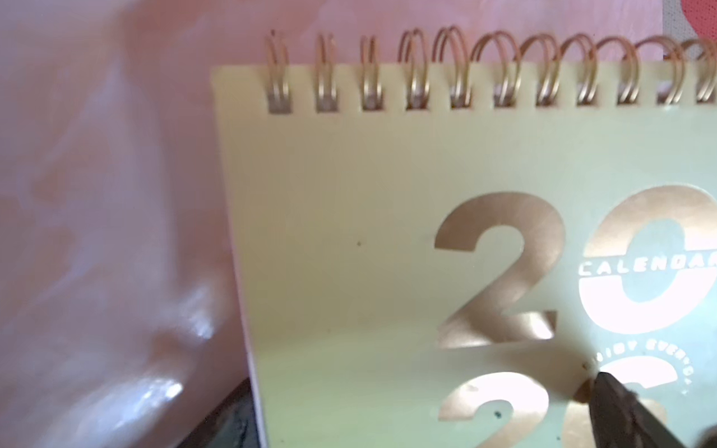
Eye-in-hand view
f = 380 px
Measured in 3D, the distance from the spot at 468,21 to the spot at 623,363 is 11.2 centimeters.
Comparing the spot at 581,192 and the spot at 102,437, the more distant object is the spot at 102,437.
The distance from the camera to the spot at 469,6 is 12.4 centimeters.
Comparing the spot at 468,21 with the spot at 239,387, the nearer to the camera is the spot at 239,387.
From the lens, the spot at 623,363 is about 8.8 centimeters away.
In camera coordinates, the spot at 262,428 has a depth of 9.1 centimeters.
